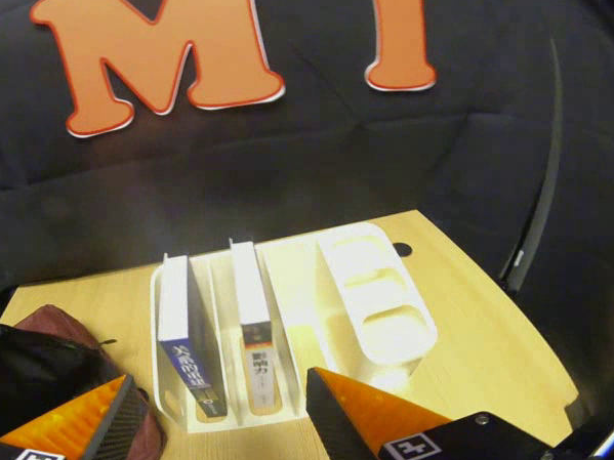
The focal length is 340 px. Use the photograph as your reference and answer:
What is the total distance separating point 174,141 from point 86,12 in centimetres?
29.3

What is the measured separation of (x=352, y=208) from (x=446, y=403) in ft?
1.65

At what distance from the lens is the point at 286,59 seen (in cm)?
46.2

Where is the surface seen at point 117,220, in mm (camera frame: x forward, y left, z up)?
(573, 370, 22)

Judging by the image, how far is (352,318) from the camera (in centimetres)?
40.4

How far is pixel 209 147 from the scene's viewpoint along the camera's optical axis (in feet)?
1.73

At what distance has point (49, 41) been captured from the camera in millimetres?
298

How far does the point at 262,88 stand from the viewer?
48.3 cm

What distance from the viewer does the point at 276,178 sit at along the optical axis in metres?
0.62

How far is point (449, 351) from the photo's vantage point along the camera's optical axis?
1.656 feet

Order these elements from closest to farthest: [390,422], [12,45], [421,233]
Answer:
[390,422] < [12,45] < [421,233]

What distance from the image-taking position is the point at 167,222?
2.021 ft

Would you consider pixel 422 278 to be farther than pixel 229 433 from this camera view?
Yes

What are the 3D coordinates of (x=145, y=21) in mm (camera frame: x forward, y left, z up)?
(342, 199, 348)

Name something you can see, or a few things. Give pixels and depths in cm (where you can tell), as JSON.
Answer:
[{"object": "schoolbag", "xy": [15, 376]}, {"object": "pale book", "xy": [255, 320], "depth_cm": 30.8}, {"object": "blue book", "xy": [185, 331], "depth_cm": 28.2}, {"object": "bookshelf", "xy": [374, 304], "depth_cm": 42.3}]

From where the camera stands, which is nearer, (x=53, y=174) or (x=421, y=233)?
(x=53, y=174)

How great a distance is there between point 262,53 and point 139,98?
8.20 inches

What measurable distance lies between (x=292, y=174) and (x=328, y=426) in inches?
21.91
